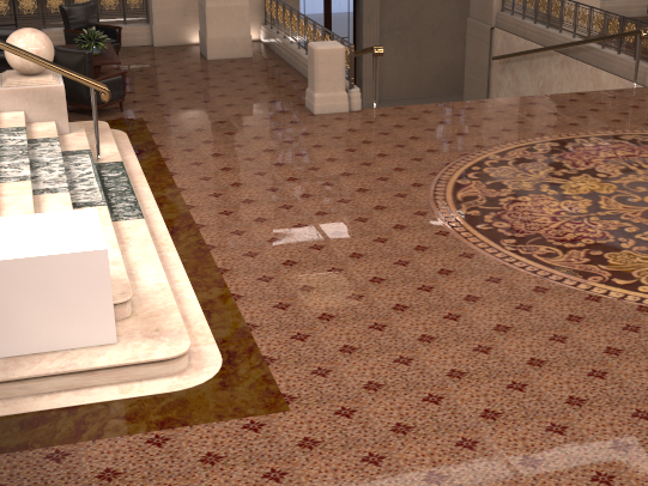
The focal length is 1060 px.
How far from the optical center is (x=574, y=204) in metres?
9.92

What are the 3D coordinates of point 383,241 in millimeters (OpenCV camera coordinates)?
(512, -12, 9040)

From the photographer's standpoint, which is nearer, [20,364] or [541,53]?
[20,364]

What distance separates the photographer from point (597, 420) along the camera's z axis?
6.23 m

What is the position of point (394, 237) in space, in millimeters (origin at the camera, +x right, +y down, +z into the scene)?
(609, -43, 9113)

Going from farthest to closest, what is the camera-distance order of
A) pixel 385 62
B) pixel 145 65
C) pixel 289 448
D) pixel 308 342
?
pixel 385 62 → pixel 145 65 → pixel 308 342 → pixel 289 448

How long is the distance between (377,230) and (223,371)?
2848mm

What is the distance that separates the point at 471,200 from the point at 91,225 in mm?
4191

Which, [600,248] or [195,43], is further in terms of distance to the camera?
[195,43]

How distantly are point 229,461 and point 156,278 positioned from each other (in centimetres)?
241

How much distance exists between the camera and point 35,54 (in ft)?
36.1

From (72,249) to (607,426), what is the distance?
346cm

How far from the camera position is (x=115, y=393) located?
6586 mm

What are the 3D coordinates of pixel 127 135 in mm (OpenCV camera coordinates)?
(-2261, -1227, 12256)

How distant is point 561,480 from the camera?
5.64m

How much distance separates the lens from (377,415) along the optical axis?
630 centimetres

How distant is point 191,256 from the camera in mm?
8735

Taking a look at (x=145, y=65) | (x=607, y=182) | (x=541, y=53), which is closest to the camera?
(x=607, y=182)

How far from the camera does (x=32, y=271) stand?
21.7 ft

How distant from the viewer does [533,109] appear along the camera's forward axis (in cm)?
1326

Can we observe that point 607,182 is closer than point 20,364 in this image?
No

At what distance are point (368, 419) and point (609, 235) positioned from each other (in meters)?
3.80

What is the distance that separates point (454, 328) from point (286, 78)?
827 centimetres
